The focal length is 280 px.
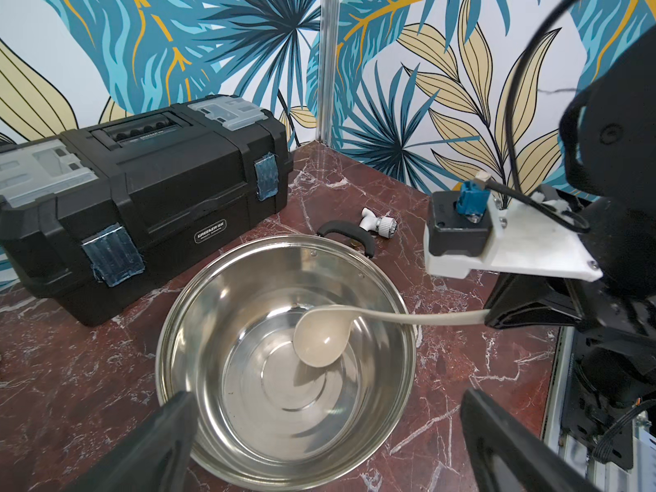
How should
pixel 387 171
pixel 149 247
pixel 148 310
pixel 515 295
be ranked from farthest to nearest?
pixel 387 171 > pixel 148 310 > pixel 149 247 > pixel 515 295

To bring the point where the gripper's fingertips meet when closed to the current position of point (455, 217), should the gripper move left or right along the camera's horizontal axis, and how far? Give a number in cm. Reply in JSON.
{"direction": "right", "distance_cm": 7.3}

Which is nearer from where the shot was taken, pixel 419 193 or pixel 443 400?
pixel 443 400

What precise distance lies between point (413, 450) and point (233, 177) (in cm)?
43.6

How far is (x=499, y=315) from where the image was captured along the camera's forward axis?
0.730 ft

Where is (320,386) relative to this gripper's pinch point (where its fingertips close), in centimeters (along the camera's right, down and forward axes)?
(-1.0, 12.4, 27.2)

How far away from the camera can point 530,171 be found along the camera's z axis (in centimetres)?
59.4

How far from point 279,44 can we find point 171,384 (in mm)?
692

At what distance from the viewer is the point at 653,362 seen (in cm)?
30.2

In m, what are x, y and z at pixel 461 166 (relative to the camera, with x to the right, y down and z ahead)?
(0.330, -0.184, 0.683)

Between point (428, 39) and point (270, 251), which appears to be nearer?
point (270, 251)

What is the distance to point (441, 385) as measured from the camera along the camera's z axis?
1.248 feet

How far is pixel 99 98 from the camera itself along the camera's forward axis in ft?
1.454

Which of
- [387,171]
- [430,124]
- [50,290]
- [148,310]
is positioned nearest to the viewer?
[50,290]

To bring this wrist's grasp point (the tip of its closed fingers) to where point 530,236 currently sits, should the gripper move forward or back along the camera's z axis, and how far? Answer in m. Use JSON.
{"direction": "forward", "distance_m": 0.067}

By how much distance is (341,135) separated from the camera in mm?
874

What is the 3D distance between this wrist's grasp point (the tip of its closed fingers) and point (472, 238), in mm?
116

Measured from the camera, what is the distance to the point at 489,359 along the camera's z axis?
412 mm

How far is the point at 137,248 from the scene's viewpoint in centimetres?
36.7

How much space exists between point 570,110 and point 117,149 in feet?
1.571

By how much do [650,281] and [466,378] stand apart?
291 mm

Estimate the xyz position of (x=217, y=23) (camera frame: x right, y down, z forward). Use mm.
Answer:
(-213, -401, 528)

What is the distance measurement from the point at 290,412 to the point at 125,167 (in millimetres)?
358

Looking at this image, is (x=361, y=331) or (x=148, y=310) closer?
(x=361, y=331)

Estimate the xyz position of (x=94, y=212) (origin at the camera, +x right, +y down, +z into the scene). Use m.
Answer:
(-0.270, -0.036, 0.318)

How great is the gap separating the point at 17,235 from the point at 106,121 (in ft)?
0.882

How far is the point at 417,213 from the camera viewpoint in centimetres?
64.4
